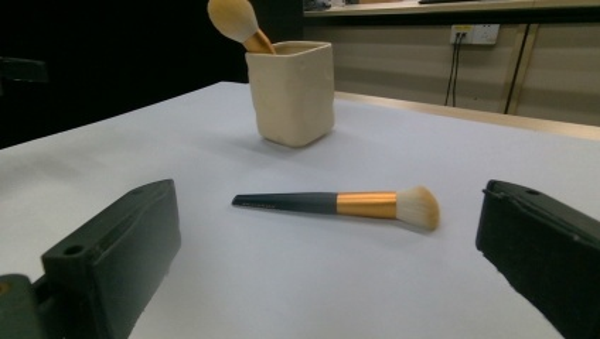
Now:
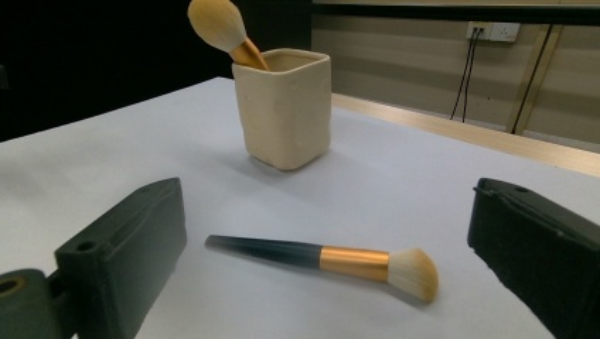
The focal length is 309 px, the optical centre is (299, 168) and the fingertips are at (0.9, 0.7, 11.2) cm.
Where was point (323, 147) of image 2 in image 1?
[328, 126]
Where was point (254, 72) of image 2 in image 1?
[266, 57]
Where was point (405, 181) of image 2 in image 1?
[406, 148]
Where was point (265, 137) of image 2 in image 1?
[277, 116]
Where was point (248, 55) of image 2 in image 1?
[259, 45]
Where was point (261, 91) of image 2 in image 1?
[272, 73]
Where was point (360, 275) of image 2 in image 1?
[371, 214]
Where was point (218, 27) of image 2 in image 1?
[234, 19]
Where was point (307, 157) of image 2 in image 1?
[315, 134]
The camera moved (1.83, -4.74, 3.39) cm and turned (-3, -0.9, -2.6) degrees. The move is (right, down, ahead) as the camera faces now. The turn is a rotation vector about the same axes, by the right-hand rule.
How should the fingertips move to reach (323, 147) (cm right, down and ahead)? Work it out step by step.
Match in image 1: (328, 126)
Lens distortion: small
Without the rotation = (328, 126) rotated by (3, 0.9, 2.6) degrees = (335, 111)
Parallax in y = 111 - 147 = -36 px
Pixels from centre = 111 - 168 = -57 px
Depth = (focal length * move down - pixels from centre * move ahead) / parallax = (309 * (-4.74) - (-57) * 3.39) / (-36) = (-1464.66 - (-193.23)) / (-36) = -1271.43 / (-36) = 35.3 cm
Right of the camera = (x - centre x) * depth / focal length = (323 - 299) * 35.3 / 309 = 2.7 cm
Down from the camera = (y - centre y) * depth / focal length = (147 - 168) * 35.3 / 309 = -2.4 cm
From the fingertips = (right, down, depth) - fingertips = (2.7, -2.4, 35.3) - (0.9, 0.7, 11.2) = (1.8, -3.1, 24.1) cm
Between the fingers? no
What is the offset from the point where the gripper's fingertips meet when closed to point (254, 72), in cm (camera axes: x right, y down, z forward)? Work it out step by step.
Match in image 1: (266, 57)
Lens distortion: small
Without the rotation = (266, 57) rotated by (3, 0.9, 2.6) degrees = (276, 37)
Parallax in y = 37 - 72 = -35 px
Pixels from centre = 37 - 168 = -131 px
Depth = (focal length * move down - pixels from centre * move ahead) / parallax = (309 * (-4.74) - (-131) * 3.39) / (-35) = (-1464.66 - (-444.09)) / (-35) = -1020.57 / (-35) = 29.2 cm
Right of the camera = (x - centre x) * depth / focal length = (254 - 299) * 29.2 / 309 = -4.3 cm
Down from the camera = (y - centre y) * depth / focal length = (72 - 168) * 29.2 / 309 = -9.1 cm
From the fingertips = (right, down, depth) - fingertips = (-4.3, -9.1, 29.2) - (0.9, 0.7, 11.2) = (-5.2, -9.8, 18.0) cm
Between the fingers? no
